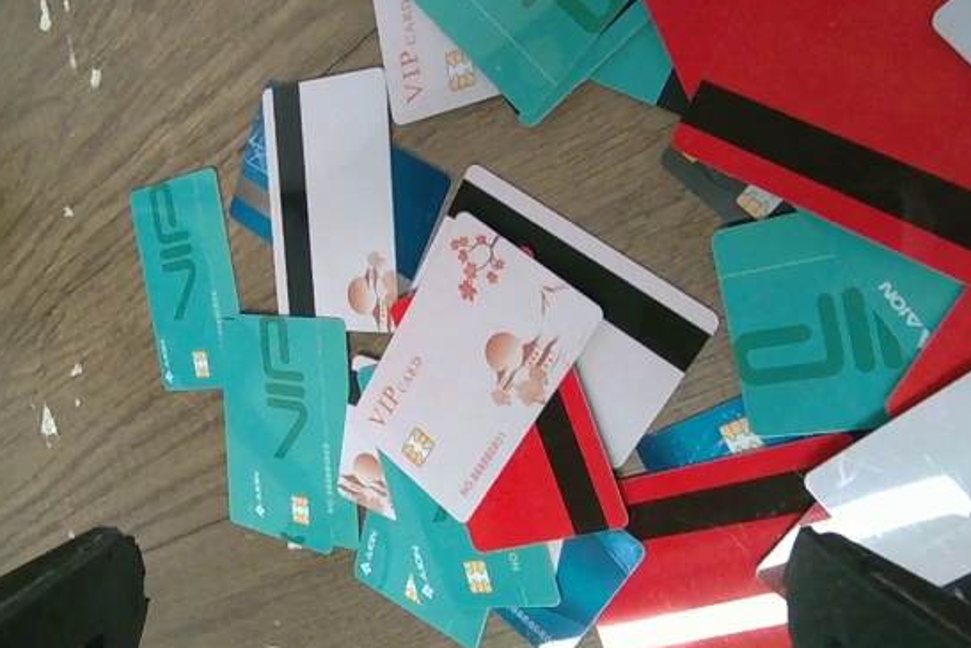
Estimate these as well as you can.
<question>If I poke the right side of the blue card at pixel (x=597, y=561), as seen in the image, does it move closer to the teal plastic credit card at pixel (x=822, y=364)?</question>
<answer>no</answer>
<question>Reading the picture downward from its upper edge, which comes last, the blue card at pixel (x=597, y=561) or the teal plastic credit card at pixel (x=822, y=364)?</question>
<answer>the blue card</answer>
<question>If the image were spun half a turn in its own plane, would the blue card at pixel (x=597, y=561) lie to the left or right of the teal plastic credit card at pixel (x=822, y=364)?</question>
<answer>right</answer>
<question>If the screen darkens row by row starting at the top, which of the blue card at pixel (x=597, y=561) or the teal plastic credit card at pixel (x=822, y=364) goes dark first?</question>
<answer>the teal plastic credit card</answer>
